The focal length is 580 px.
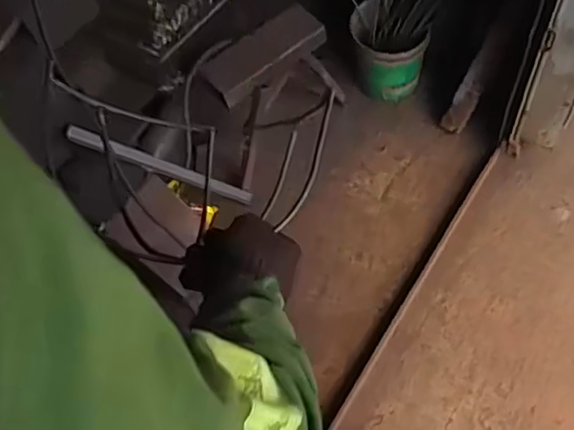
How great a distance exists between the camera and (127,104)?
121.2cm

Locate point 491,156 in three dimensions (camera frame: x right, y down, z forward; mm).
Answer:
(524, -149, 1433)

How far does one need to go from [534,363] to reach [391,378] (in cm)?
34.1

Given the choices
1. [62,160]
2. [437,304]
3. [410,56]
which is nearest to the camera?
[62,160]

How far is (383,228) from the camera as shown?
4.618 ft

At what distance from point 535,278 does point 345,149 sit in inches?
23.80

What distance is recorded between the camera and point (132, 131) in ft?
4.16

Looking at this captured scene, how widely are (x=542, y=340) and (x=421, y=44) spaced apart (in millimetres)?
801

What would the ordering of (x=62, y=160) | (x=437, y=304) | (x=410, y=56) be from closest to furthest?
(x=62, y=160), (x=437, y=304), (x=410, y=56)

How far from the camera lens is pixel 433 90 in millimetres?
1505

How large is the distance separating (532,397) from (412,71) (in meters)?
0.87

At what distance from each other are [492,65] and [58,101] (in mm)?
946

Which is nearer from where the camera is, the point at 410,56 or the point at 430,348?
the point at 430,348

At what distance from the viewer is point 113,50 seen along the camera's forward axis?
1.16m

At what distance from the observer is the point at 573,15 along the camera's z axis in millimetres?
1051

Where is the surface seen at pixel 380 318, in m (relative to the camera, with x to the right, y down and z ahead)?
(0.219, 0.241, 1.307)

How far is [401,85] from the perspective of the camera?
5.017 ft

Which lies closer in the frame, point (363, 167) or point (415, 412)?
point (415, 412)

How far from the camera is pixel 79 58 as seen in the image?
1130 millimetres

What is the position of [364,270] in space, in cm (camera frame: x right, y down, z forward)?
(18.7, 13.4, 136.6)

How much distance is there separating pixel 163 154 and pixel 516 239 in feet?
2.93

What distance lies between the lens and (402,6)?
1.48 m

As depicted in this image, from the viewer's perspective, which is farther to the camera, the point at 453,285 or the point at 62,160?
the point at 453,285
